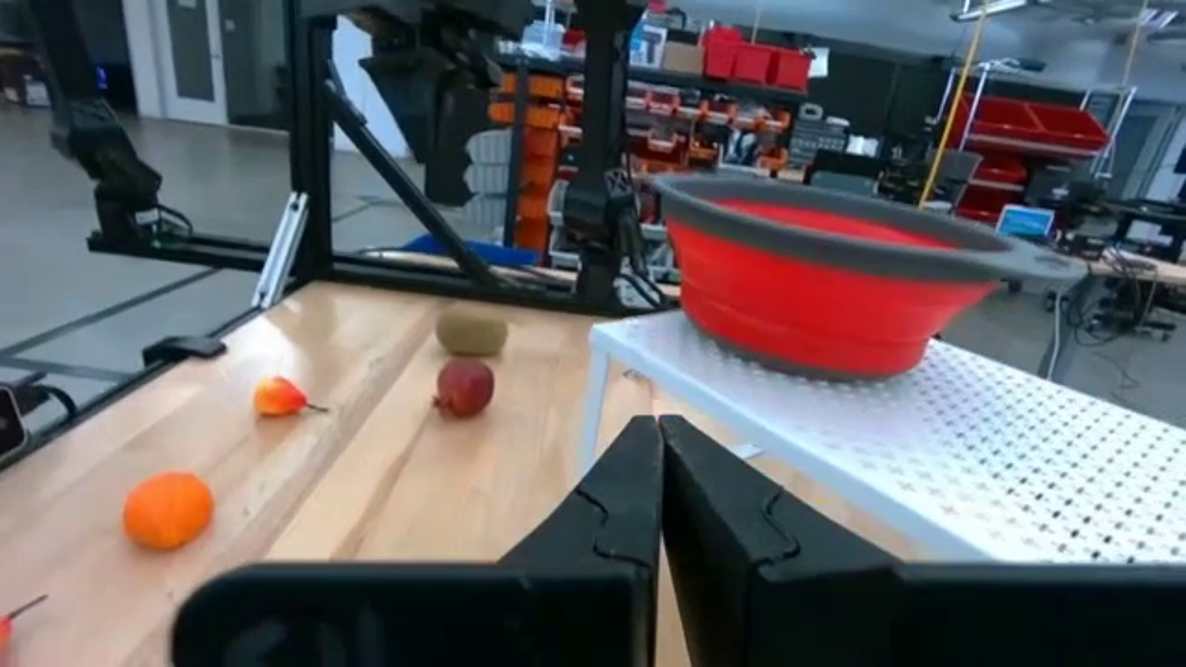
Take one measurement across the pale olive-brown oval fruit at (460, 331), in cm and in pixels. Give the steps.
Actual size ≈ 7.0 cm
Opposite edges: (435, 329), (506, 335)
Size in pixels = √((506 - 435)² + (335 - 329)²) = 71 px
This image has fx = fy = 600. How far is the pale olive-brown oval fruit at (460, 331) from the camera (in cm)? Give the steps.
Distance = focal length × actual size / size in pixels = 600 × 7.0 / 71 = 59.2 cm
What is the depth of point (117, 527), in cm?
33.6
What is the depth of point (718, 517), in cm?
6.8
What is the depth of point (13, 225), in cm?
328.0
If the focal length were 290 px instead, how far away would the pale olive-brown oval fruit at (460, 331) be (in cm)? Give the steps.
Distance = focal length × actual size / size in pixels = 290 × 7.0 / 71 = 28.6 cm
